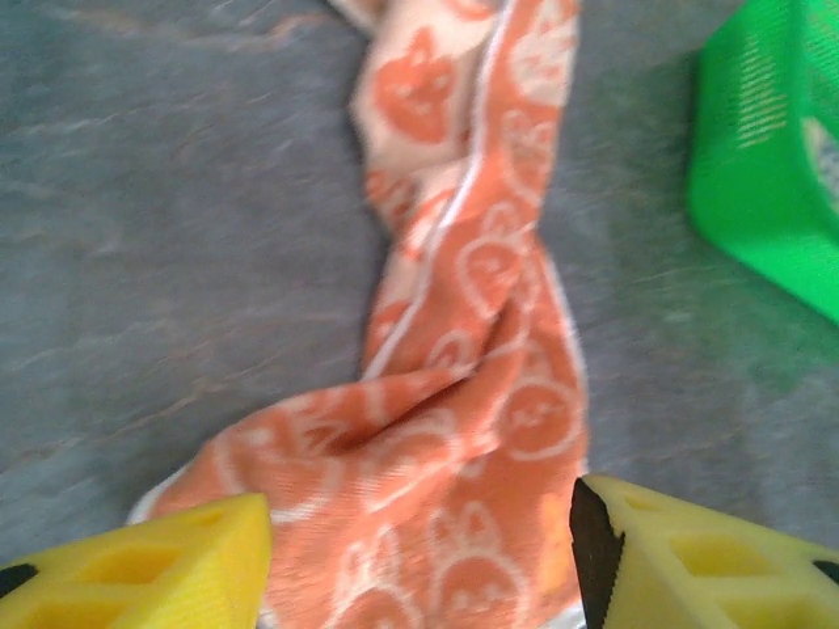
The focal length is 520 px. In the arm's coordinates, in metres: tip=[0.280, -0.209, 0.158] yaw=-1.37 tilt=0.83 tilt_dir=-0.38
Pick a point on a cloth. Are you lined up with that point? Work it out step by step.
Cloth: pixel (414, 481)
Going straight down, the gripper lands at: (259, 466)
Gap right in the picture ≈ 0.065 m
Gap up in the picture ≈ -0.008 m
Picture right, in the arm's axes = (cos(yaw), sin(yaw)) = (cos(-1.37), sin(-1.37)) = (0.199, -0.980)
Picture up, in the arm's axes = (-sin(yaw), cos(yaw)) = (0.980, 0.199)
Move = gap right × picture right + gap up × picture up = 0.065 × (0.199, -0.980) + (-0.008) × (0.980, 0.199) = (0.005, -0.065) m
New position = tip + move = (0.280, -0.209) + (0.005, -0.065) = (0.285, -0.274) m
Distance to move = √(0.005² + (-0.065)²) = 0.065 m
Lined up (within 0.02 m)? 0.065 ≥ 0.02, so no
